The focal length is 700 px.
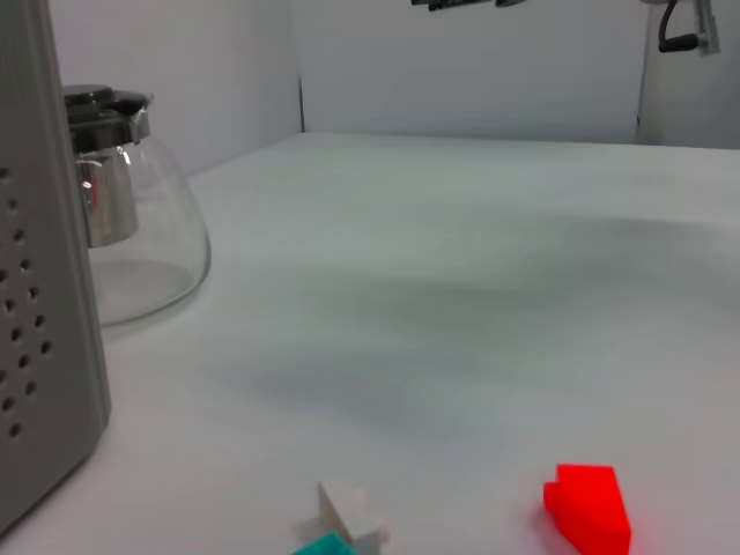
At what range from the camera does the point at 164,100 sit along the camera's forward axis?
0.67 metres

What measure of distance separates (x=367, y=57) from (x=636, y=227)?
1.487 feet

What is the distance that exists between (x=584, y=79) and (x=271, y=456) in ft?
2.11

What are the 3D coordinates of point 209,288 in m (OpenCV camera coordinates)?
(-0.097, 0.004, 0.447)

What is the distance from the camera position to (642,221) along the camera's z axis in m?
0.53

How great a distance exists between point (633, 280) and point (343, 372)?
200mm

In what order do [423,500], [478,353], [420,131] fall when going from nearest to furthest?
1. [423,500]
2. [478,353]
3. [420,131]

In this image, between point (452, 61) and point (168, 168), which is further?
point (452, 61)

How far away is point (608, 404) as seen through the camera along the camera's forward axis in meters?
0.31

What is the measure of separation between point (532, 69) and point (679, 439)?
1.968 feet

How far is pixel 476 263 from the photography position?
0.47 m

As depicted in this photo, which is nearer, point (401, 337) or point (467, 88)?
point (401, 337)

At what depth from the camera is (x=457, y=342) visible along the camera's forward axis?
36.5 centimetres

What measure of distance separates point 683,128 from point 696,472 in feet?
2.05

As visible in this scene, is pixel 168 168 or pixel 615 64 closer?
pixel 168 168

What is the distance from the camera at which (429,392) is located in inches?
12.64

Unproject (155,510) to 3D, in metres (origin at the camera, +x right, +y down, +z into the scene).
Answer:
(-0.075, 0.083, 0.256)

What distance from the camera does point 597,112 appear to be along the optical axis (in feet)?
2.59

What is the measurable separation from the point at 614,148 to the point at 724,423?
1.666 feet

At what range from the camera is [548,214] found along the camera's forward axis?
55.3 cm

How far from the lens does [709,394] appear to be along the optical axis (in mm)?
312

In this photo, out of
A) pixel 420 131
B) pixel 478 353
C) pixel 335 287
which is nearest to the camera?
pixel 478 353

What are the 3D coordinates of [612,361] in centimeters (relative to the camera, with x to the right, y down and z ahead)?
(12.0, 3.8, 34.1)
